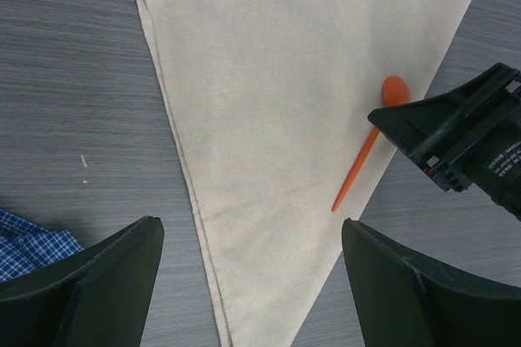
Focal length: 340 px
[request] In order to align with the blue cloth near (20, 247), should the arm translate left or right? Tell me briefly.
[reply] Hmm, left.
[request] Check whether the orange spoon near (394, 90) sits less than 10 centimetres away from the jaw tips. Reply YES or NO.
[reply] NO.
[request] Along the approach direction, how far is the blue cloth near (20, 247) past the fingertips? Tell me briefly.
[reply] 4.7 centimetres ahead.
